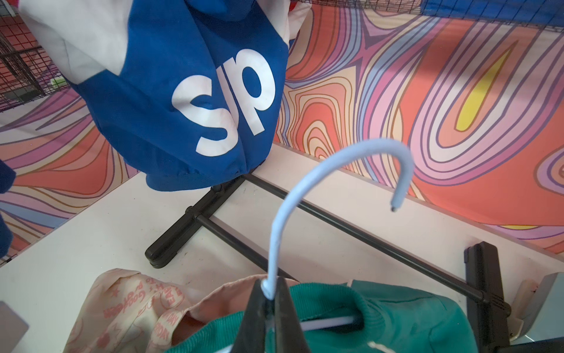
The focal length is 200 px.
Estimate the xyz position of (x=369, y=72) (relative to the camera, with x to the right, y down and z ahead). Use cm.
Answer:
(22.1, -22.2, 45.1)

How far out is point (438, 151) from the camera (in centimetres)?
45.9

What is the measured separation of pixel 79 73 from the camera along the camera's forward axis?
190 millimetres

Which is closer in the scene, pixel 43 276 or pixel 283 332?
pixel 283 332

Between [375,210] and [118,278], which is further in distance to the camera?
[375,210]

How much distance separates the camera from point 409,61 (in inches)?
15.86

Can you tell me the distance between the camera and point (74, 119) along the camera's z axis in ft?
1.56

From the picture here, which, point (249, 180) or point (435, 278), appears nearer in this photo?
point (435, 278)

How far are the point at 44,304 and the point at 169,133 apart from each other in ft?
1.34

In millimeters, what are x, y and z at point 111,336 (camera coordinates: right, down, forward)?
(-173, 162, 212)

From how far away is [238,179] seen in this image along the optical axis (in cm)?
53.2

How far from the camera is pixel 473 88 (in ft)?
1.23

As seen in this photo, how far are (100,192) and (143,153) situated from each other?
45.1 centimetres

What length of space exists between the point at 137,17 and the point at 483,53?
52.2 centimetres

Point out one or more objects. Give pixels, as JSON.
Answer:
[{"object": "teal collar", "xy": [381, 317]}, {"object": "light blue hanger", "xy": [290, 203]}]

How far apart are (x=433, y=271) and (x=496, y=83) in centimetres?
33.5

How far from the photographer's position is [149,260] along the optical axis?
1.263 feet

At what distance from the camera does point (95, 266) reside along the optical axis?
1.331 ft
